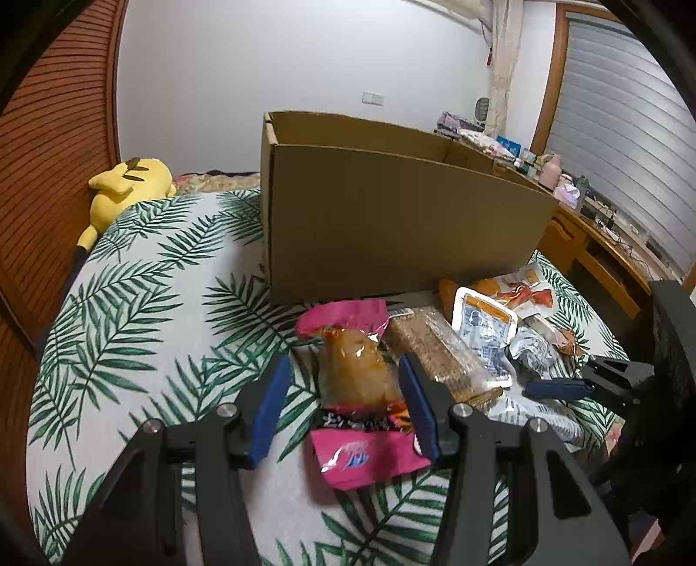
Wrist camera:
true distance the surface at x=416, y=423 to the pink packet at x=361, y=439:
4.5 cm
viewer distance to the pink packet at x=361, y=439:
11.8 cm
the pink-ended snack packet at x=354, y=379 depth estimate:
13.7 cm
